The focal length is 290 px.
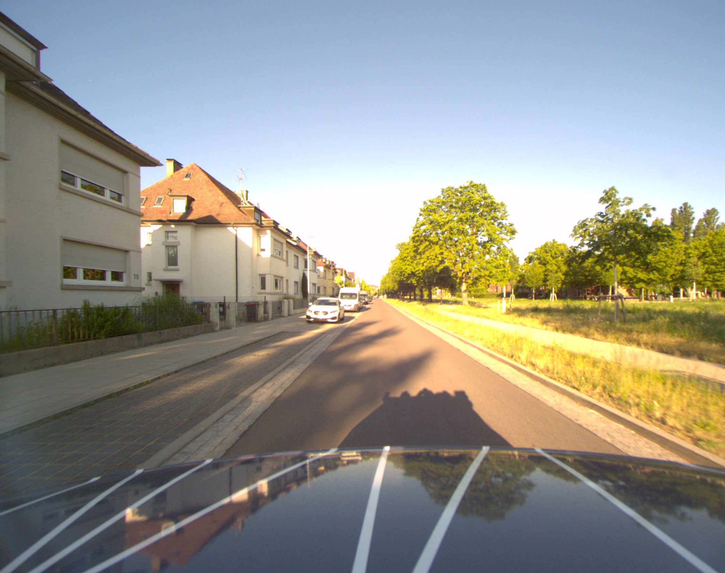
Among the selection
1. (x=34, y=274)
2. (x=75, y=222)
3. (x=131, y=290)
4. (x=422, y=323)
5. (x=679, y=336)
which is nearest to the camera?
(x=679, y=336)

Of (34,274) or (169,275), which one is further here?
(169,275)

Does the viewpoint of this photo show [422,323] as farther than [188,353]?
Yes

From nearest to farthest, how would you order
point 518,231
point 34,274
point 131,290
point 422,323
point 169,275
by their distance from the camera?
point 34,274 < point 131,290 < point 422,323 < point 169,275 < point 518,231

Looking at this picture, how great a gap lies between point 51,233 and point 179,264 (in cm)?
1394

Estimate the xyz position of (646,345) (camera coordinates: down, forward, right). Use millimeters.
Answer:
(1579, 7240, 7667)

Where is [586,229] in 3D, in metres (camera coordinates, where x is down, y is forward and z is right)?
(-2.23, 11.01, 8.87)

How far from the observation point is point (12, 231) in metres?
8.64

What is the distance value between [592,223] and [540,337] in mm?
4925

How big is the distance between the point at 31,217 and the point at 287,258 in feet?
76.9

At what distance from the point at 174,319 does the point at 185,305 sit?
1.35 metres

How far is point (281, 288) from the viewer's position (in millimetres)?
27389

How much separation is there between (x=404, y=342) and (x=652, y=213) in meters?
9.47

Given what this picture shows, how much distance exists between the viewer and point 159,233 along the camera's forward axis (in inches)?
906

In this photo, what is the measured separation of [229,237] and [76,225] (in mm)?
13184

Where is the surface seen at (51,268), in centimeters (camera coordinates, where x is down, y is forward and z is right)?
(-51, 954, -907)

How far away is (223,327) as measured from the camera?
15164 mm

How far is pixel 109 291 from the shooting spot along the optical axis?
11.3 m

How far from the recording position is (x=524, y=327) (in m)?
12.8

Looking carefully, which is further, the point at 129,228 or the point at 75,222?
the point at 129,228

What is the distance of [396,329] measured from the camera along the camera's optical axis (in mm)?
14008

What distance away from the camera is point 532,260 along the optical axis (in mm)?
58253

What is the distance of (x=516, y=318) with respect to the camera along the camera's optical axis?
609 inches
